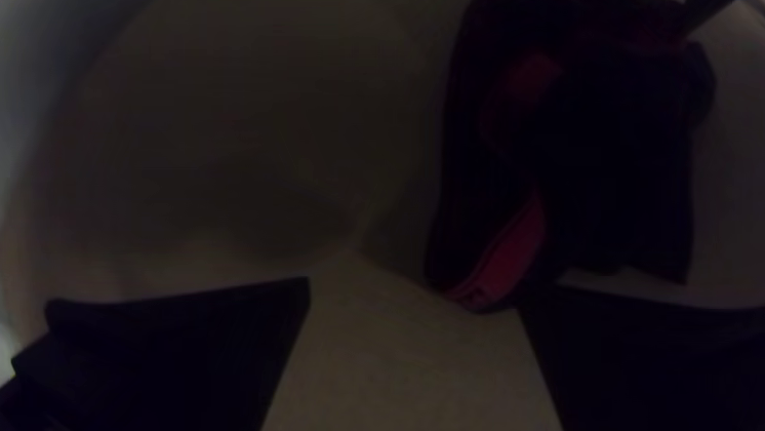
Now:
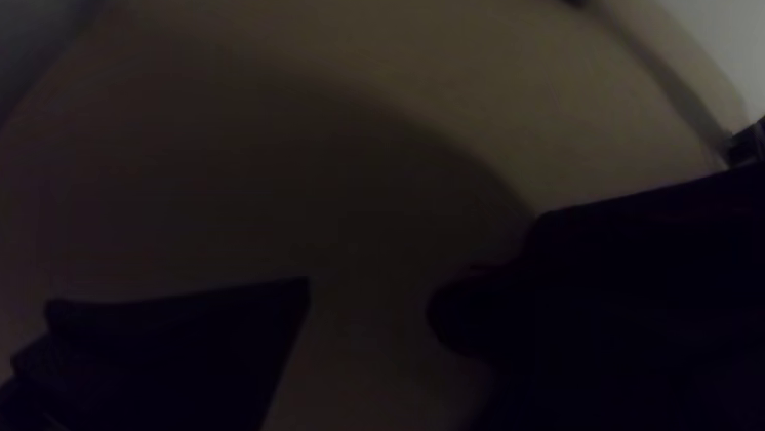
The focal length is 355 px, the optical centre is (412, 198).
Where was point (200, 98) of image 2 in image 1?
out of view
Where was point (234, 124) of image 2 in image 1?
out of view
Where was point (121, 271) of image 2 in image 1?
out of view
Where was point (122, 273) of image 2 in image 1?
out of view
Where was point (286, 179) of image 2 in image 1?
out of view
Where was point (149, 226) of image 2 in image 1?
out of view
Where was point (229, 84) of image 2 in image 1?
out of view
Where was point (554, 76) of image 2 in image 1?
out of view
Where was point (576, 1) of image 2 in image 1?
out of view
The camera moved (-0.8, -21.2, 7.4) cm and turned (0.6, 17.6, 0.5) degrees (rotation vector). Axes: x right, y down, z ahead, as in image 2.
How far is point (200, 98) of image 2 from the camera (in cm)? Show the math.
Same point in image 1: out of view, so can't triangulate
Estimated depth ≈ 19.2 cm
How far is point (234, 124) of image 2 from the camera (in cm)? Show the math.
Same point in image 1: out of view, so can't triangulate
Estimated depth ≈ 19.2 cm
